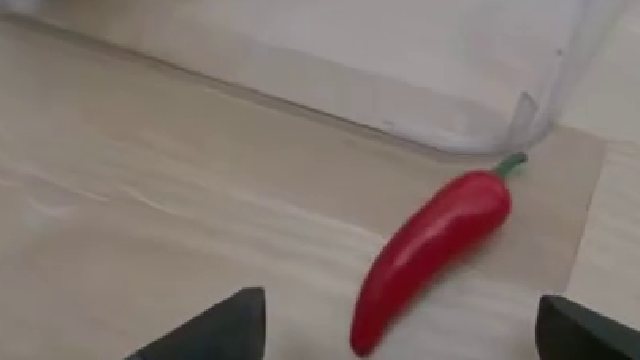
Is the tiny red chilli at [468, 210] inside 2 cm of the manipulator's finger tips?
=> no
